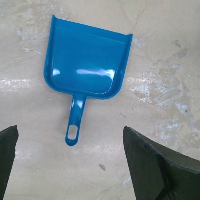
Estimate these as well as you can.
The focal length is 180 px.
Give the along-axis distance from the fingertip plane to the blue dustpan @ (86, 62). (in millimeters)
About 151 mm.

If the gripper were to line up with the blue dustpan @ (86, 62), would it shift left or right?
Right.

